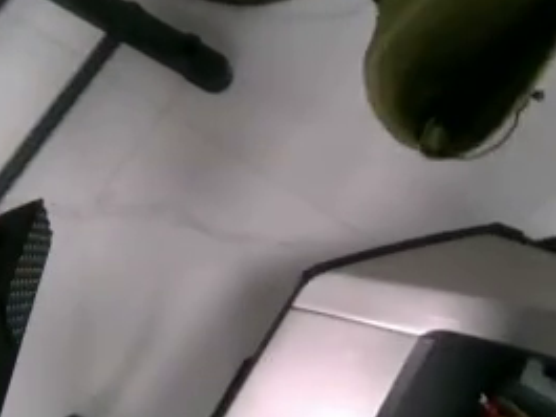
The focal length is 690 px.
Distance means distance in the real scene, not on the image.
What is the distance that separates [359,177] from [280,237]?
113 mm

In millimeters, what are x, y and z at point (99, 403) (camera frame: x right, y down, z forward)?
(-181, 198, 671)

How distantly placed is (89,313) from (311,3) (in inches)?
17.25

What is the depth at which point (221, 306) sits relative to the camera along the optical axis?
70.7cm

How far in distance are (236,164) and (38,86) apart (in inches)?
9.43

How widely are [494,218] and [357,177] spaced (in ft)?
0.517

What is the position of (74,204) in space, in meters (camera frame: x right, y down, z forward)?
(-0.219, -0.004, 0.723)

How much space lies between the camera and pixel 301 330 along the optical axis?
1.501 feet

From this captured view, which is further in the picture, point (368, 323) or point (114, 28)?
point (114, 28)

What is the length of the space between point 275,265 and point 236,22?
29.0cm

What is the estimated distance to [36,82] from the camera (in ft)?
2.487

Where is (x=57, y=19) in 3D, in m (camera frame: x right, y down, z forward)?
(-0.254, -0.217, 0.781)

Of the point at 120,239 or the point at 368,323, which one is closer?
the point at 368,323

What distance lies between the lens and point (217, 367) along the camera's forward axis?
0.690 m

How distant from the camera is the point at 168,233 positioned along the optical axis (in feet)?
2.373

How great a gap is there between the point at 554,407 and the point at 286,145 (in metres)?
0.380

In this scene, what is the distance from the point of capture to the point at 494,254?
499 millimetres

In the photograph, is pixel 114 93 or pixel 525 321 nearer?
pixel 525 321

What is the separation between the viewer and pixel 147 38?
0.743 metres

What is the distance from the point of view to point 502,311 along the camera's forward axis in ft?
1.555

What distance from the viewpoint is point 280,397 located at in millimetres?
445
